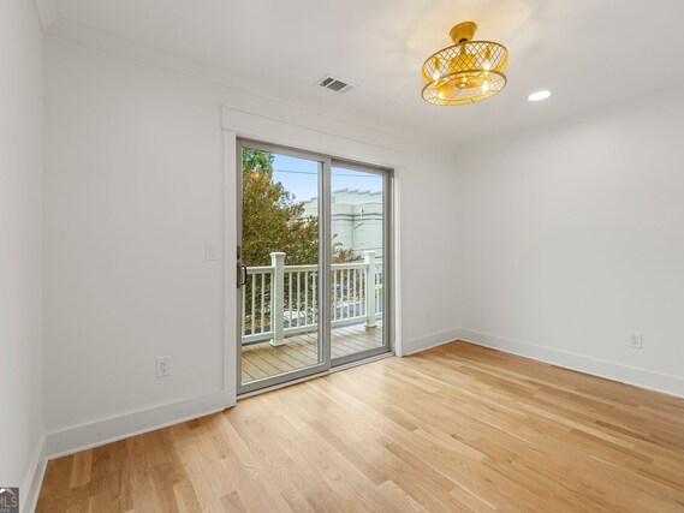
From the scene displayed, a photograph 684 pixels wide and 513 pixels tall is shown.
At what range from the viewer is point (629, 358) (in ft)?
9.60

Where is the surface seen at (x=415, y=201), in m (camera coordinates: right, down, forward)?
(0.83, -0.63, 3.68)

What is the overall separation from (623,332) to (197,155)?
12.6 ft

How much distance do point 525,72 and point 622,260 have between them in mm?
1870

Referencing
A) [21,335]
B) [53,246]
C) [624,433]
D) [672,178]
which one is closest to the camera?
[21,335]

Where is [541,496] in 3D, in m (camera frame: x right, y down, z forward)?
(0.95, 1.15, 1.57)

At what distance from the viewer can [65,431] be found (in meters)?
1.74

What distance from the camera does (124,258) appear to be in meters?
1.92

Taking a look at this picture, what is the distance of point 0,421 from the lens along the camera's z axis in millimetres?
1061

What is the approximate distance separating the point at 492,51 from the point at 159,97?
2.08m

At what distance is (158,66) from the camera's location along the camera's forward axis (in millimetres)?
2053

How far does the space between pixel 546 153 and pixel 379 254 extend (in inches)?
79.0

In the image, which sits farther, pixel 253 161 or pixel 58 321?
pixel 253 161

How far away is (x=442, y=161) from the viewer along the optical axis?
405 cm

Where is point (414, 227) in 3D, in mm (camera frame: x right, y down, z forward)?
(813, -329, 3678)

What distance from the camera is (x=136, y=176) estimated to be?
196 centimetres

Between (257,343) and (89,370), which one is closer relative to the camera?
(89,370)

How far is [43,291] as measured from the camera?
5.53ft

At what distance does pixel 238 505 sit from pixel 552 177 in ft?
12.5

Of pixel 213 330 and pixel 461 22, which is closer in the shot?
pixel 461 22

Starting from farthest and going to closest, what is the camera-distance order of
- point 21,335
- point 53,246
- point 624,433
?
point 624,433
point 53,246
point 21,335

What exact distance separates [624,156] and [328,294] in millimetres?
2900

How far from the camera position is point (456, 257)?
4.22 m
